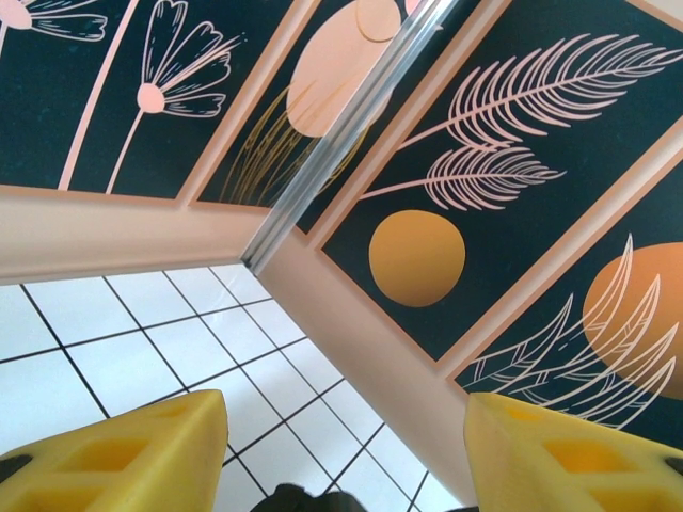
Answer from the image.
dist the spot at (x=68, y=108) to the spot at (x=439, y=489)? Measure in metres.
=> 0.715 m.
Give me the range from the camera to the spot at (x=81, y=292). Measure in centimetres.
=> 52.3 cm.
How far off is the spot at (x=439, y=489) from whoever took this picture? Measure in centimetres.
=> 66.6 cm.
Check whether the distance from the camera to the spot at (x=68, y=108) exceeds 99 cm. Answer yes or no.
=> No.
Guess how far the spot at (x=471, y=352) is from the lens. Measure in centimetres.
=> 73.6 cm.
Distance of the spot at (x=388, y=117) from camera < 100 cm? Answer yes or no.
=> Yes.
